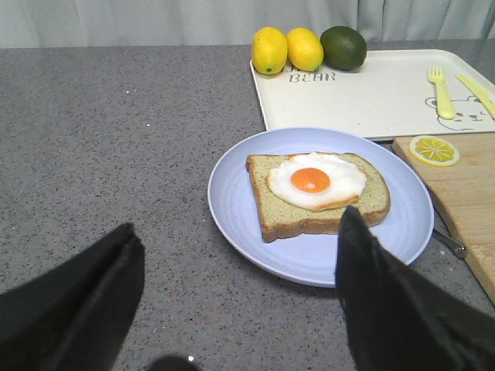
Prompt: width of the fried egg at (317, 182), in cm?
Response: roughly 10.1 centimeters

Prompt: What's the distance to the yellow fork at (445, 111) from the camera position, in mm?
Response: The yellow fork at (445, 111) sits about 550 millimeters away.

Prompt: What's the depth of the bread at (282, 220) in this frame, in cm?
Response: I'd say 36.3 centimeters.

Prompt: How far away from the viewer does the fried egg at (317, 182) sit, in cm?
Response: Its depth is about 38.6 centimeters.

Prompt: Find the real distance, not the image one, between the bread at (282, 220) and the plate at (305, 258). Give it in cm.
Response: Estimated: 4.0 centimeters.

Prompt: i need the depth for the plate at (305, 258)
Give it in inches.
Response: It's about 14.0 inches away.

